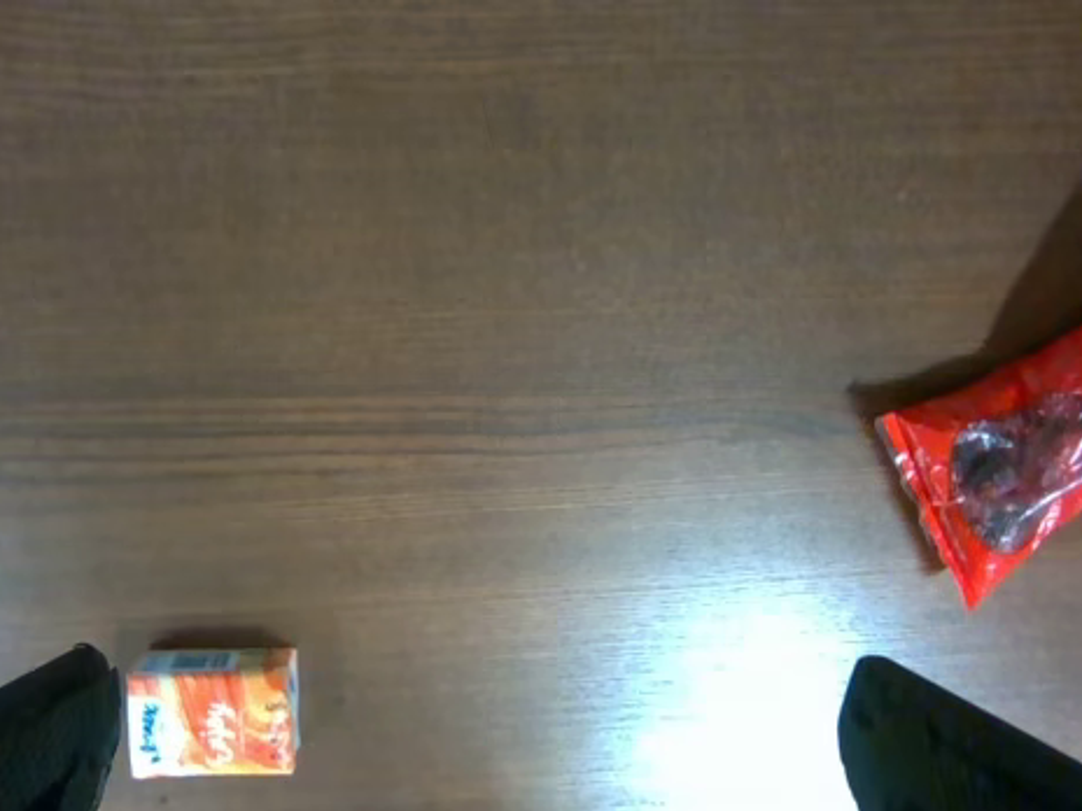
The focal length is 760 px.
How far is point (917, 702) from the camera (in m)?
0.080
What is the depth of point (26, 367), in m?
0.340
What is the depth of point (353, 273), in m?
0.346
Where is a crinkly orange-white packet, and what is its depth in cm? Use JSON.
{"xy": [211, 697], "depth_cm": 33.9}
